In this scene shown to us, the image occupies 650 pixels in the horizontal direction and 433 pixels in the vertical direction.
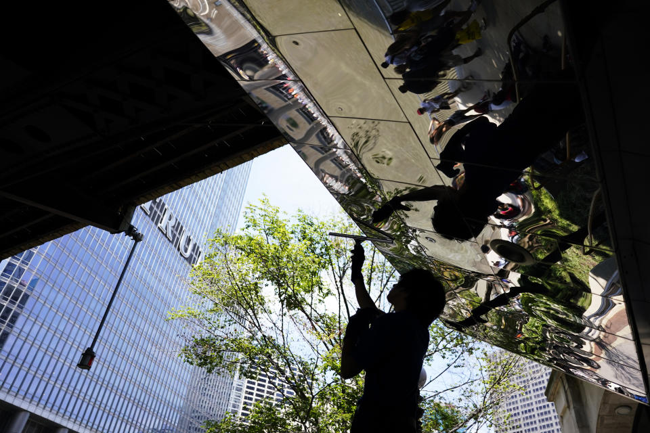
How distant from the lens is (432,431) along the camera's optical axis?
33.0ft

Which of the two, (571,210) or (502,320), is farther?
(502,320)

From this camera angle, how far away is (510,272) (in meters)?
3.47

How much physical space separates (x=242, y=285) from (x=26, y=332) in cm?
5116

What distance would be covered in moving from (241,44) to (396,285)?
1.63 metres

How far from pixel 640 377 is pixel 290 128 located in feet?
12.7

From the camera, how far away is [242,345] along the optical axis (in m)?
10.7

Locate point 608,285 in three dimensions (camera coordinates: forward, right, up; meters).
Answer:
(2.88, 1.83, -0.45)

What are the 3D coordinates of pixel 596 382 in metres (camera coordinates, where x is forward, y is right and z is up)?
(5.36, 3.27, -2.01)

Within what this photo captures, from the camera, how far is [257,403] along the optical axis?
9.68 meters

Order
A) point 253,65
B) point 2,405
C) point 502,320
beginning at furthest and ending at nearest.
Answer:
1. point 2,405
2. point 502,320
3. point 253,65

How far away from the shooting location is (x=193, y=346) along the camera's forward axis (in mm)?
11367

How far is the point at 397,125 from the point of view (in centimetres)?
261

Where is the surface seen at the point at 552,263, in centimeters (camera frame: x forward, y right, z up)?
(304, 156, -32)

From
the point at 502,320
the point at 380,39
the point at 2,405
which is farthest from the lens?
the point at 2,405

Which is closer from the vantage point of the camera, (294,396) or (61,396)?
(294,396)

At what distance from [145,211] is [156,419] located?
3502 centimetres

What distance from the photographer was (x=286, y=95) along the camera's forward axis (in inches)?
107

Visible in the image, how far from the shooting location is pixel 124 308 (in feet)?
216

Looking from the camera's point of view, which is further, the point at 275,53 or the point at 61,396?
the point at 61,396

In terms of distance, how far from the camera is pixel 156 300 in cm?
7625

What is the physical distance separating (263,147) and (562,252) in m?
4.20

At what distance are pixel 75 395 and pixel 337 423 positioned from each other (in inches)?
2395
